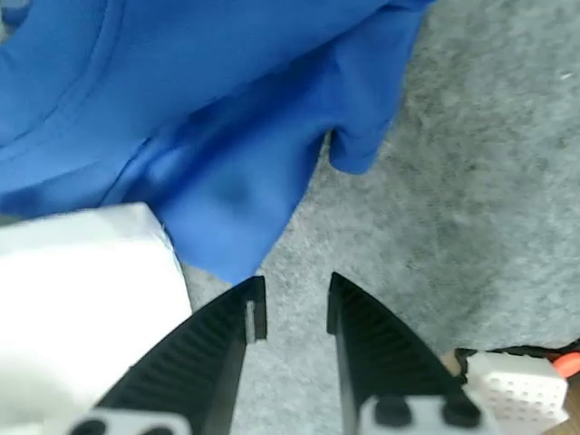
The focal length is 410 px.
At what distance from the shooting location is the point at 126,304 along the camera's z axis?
0.521 ft

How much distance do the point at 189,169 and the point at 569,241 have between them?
0.593ft

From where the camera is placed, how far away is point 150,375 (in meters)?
0.09

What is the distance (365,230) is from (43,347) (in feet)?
0.46

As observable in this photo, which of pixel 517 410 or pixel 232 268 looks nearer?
pixel 232 268

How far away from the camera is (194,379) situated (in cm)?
8.9

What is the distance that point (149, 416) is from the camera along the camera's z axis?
7.7 cm

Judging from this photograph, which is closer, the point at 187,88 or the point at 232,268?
the point at 187,88

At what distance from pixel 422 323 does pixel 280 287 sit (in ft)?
0.27

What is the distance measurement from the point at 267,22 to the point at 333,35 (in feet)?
0.06

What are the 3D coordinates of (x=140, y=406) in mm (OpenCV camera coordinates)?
(-29, 37, 80)

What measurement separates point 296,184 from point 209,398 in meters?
0.08

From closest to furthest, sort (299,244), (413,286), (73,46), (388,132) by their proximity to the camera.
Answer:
(73,46) < (388,132) < (299,244) < (413,286)

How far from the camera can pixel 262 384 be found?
22.1 cm

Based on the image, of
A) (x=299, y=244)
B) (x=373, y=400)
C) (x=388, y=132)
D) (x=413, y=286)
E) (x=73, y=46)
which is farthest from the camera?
(x=413, y=286)

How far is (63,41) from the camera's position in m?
0.11

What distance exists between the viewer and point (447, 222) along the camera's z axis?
0.598 ft

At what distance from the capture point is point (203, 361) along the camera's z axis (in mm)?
94

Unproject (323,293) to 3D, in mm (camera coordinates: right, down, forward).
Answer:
(17, 36, 194)

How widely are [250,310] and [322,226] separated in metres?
0.07

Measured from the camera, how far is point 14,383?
0.559ft

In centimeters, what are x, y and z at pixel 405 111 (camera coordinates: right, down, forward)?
(4.4, -4.0, 15.3)

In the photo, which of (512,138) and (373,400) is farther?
(512,138)
